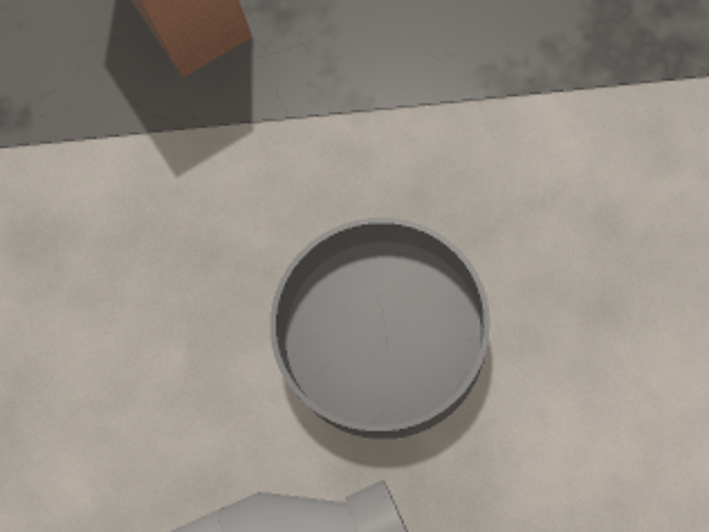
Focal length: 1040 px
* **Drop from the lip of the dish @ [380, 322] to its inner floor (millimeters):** 18
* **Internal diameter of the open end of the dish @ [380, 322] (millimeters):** 68
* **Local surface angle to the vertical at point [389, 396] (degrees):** 90
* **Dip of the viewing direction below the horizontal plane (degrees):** 72
